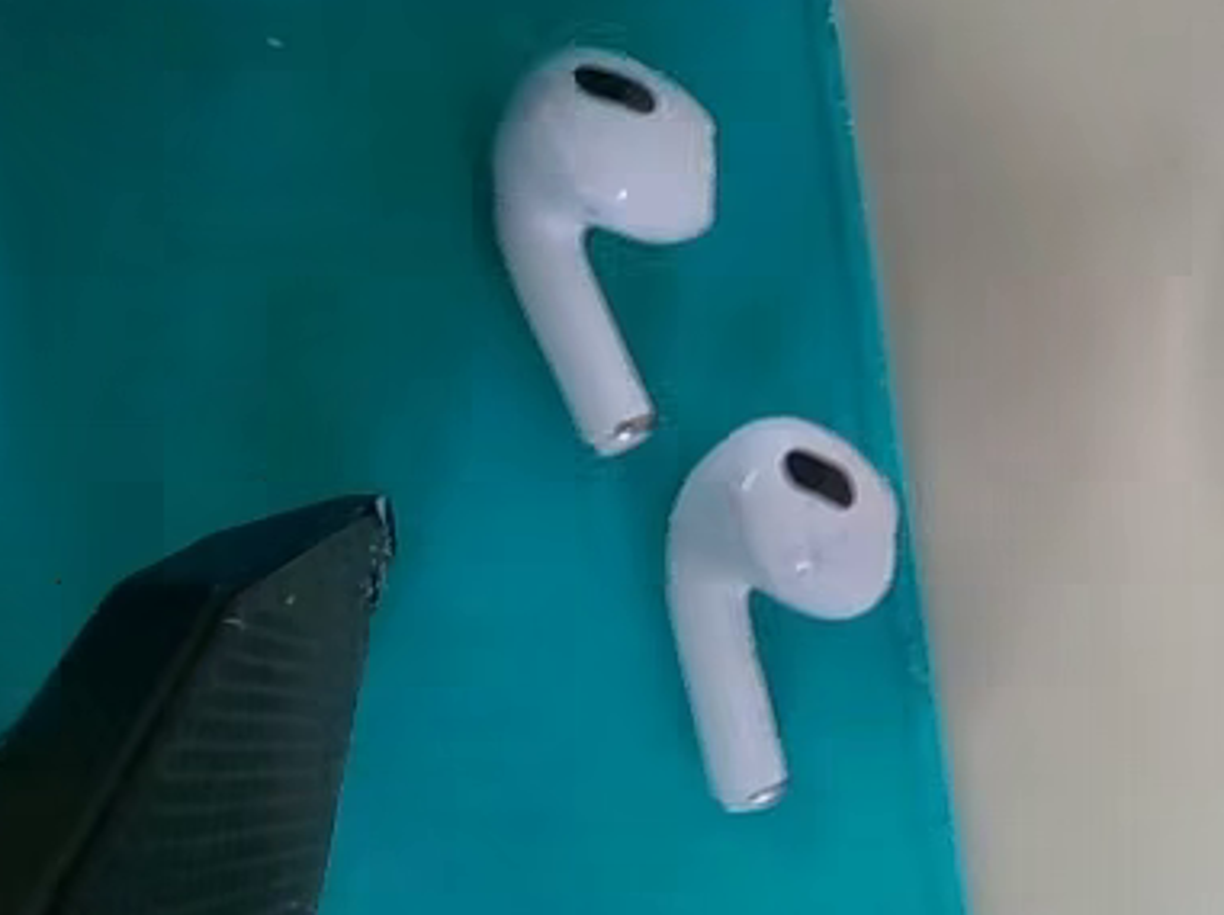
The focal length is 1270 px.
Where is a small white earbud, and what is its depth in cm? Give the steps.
Pixel: (605, 142)
Edge pixels: (605, 52), (605, 454)
Size in pixels = 454 - 52 = 402 px
Real size ≈ 3.4 cm
Distance = focal length * real size / size in pixels = 1270 * 3.4 / 402 = 10.7 cm
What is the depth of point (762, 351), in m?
0.123
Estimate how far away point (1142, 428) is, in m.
0.133
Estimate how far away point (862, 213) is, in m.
0.127
